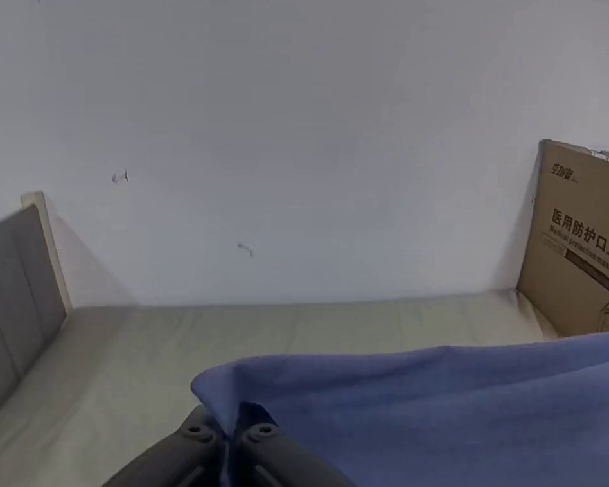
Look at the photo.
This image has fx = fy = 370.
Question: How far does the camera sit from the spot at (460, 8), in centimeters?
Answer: 80.0

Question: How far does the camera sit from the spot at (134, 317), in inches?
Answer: 37.5

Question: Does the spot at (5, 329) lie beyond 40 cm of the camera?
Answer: yes

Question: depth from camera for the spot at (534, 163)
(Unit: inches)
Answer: 38.8

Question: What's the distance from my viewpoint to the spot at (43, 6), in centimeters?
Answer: 66.5

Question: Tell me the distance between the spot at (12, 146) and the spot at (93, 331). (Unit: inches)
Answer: 23.7

